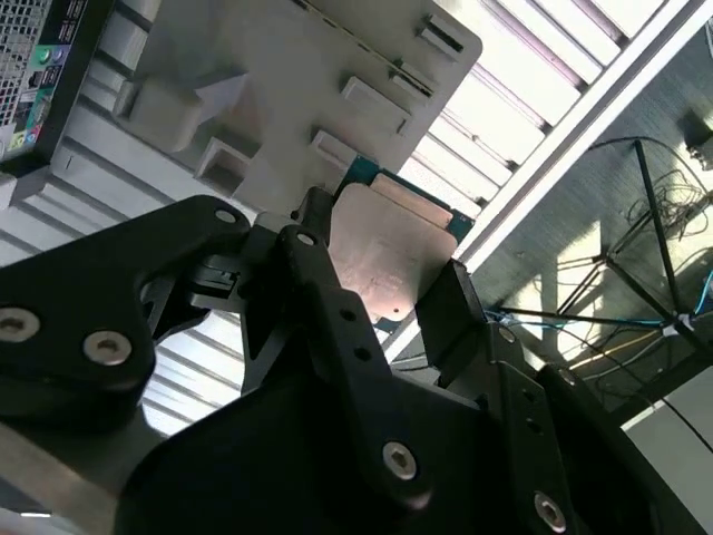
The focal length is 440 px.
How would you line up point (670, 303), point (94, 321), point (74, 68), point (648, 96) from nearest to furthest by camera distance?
point (94, 321) < point (74, 68) < point (648, 96) < point (670, 303)

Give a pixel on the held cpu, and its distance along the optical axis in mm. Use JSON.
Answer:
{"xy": [390, 251], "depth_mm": 143}

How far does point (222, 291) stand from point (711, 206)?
5.234ft

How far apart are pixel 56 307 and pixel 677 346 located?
1865 mm

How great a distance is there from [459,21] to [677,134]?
1173 mm

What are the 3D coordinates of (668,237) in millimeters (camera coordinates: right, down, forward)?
(946, -82, 1314)

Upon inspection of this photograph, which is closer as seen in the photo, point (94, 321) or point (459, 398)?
point (94, 321)

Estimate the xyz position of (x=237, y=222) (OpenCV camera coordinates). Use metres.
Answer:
(-0.028, -0.010, 0.105)

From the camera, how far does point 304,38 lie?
326 millimetres

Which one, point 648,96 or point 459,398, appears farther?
point 648,96

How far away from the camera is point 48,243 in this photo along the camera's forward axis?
0.41 metres

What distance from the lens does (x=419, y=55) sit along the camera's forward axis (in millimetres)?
331

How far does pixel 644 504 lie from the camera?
3.20 inches

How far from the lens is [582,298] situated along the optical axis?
1402mm

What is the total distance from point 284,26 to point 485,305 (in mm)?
1219

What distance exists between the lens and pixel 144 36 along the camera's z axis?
1.083 ft

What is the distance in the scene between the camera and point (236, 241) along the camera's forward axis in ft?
0.34

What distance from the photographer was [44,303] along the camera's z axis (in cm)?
6.2
